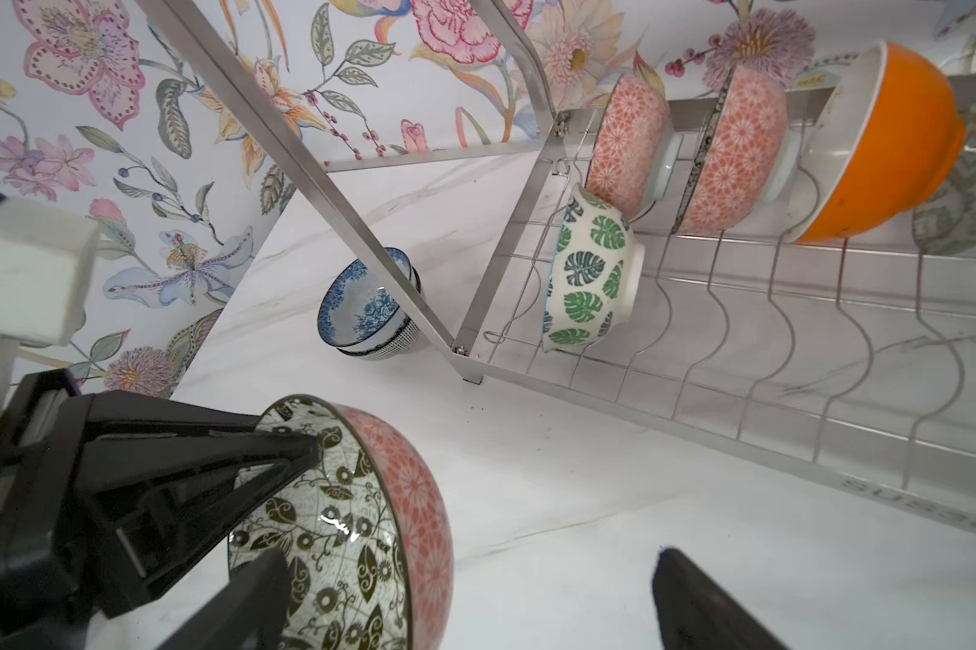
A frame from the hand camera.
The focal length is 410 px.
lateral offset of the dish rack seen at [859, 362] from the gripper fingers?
272 millimeters right.
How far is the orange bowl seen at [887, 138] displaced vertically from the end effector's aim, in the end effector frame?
83 millimeters up.
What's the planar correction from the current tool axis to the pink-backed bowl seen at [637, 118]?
120 millimeters right, 93 millimeters up.
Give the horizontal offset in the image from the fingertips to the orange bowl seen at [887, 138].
228 millimeters right.
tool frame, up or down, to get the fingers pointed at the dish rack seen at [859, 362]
Down.
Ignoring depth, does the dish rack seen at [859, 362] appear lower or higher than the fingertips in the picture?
Higher.
